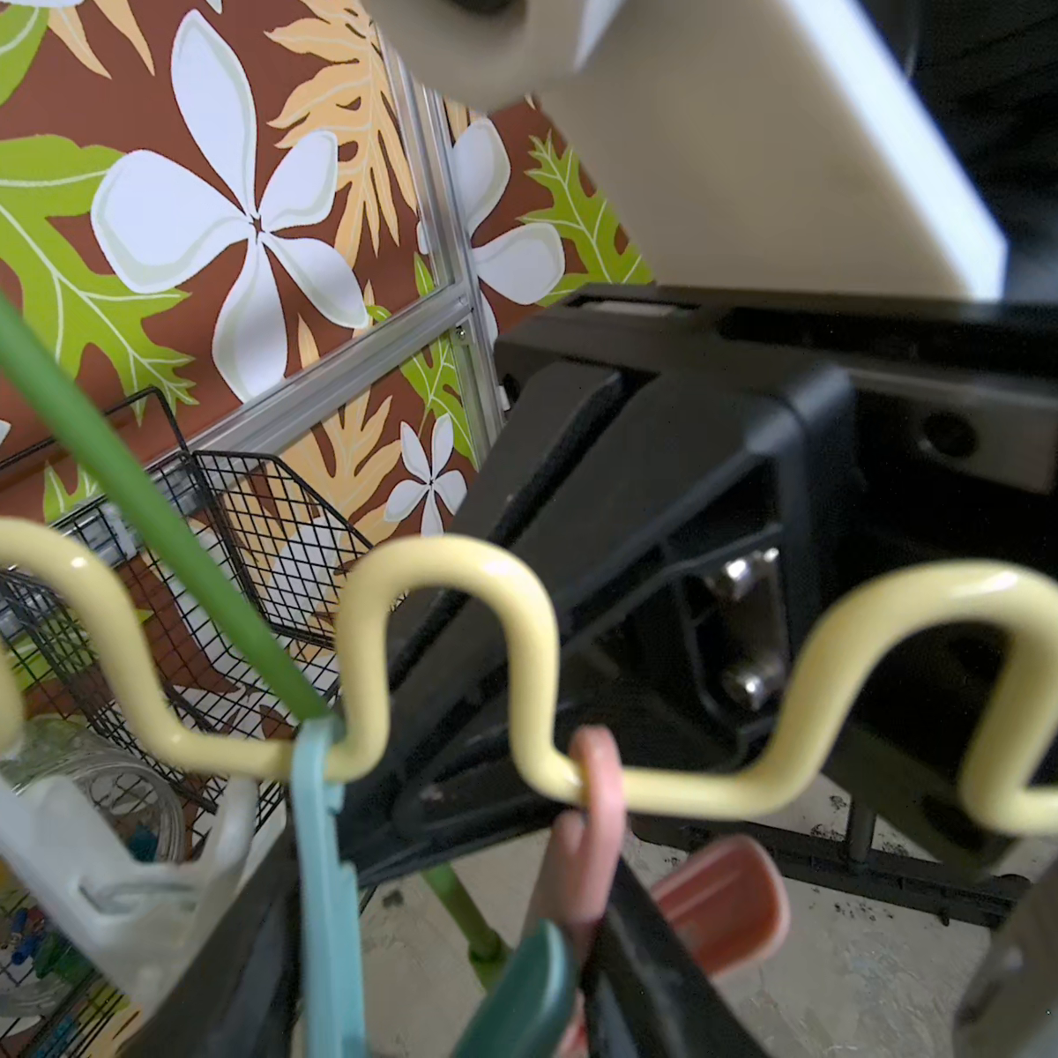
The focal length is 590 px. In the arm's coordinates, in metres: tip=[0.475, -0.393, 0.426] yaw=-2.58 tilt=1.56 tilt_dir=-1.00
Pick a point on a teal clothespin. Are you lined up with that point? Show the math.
Teal clothespin: at (332, 975)
Where the gripper would land, going straight down: (447, 855)
Gap right in the picture ≈ -0.011 m
Gap up in the picture ≈ -0.021 m
Picture right, in the arm's axes = (cos(yaw), sin(yaw)) = (cos(-2.58), sin(-2.58)) = (-0.846, -0.533)
Picture up, in the arm's axes = (-sin(yaw), cos(yaw)) = (0.533, -0.846)
Move = gap right × picture right + gap up × picture up = -0.011 × (-0.846, -0.533) + (-0.021) × (0.533, -0.846) = (-0.002, 0.024) m
New position = tip + move = (0.475, -0.393) + (-0.002, 0.024) = (0.473, -0.369) m
Length of the move = √((-0.002)² + 0.024²) = 0.024 m
Lined up (within 0.02 m)? 0.024 ≥ 0.02, so no
